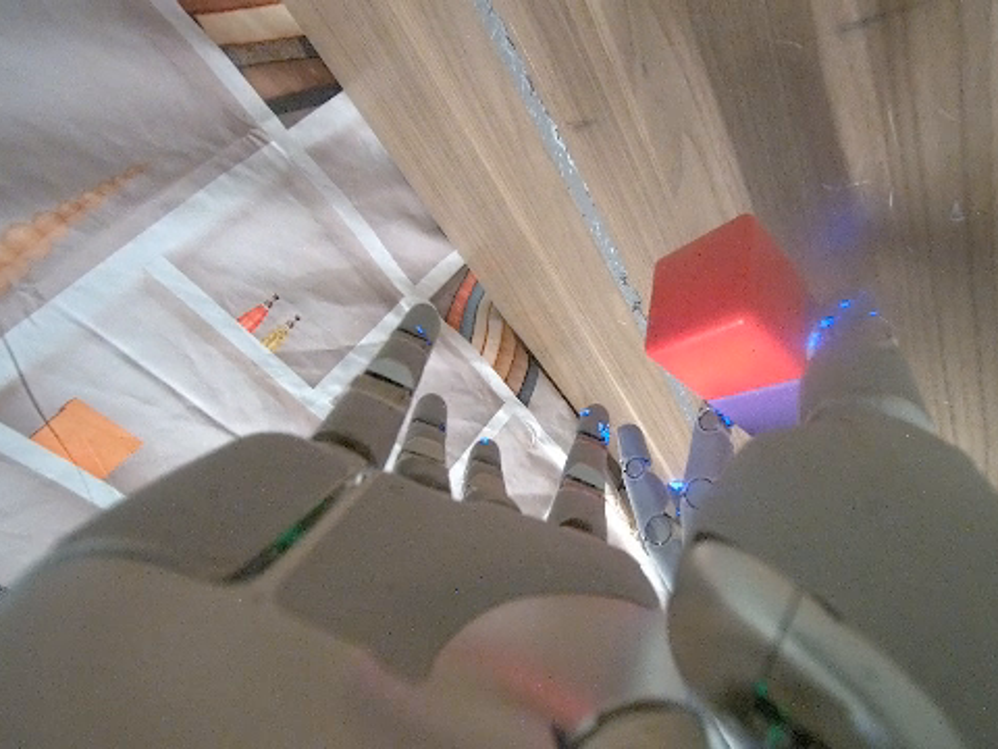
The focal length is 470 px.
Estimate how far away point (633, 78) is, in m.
0.233
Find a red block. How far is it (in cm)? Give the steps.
Pixel: (728, 308)
Edges: (655, 359), (801, 279)
Span in pixels = √((801 − 655)² + (359 − 279)²) = 166 px
Actual span ≈ 5.6 cm
Distance = focal length × actual span ÷ span in pixels = 470 × 5.6 ÷ 166 = 15.9 cm
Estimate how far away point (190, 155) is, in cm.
39.2
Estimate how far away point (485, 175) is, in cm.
38.7
